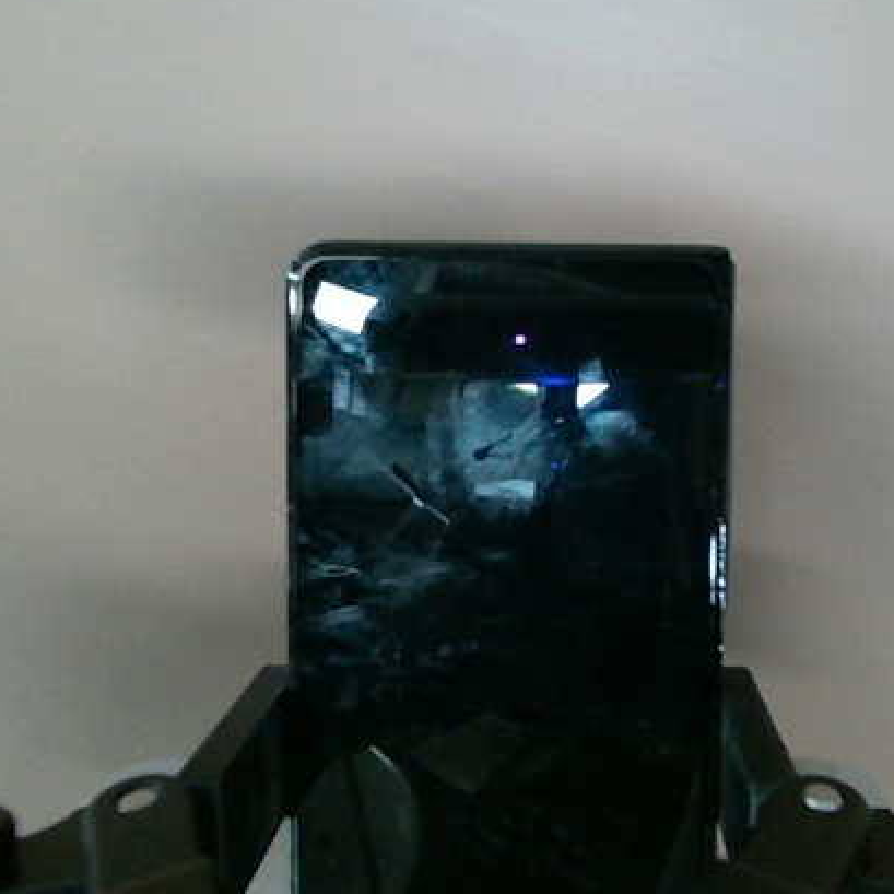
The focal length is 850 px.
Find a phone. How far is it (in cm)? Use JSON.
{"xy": [510, 412], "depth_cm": 13.0}
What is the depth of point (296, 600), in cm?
13.2
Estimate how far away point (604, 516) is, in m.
0.131
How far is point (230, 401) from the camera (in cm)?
19.7
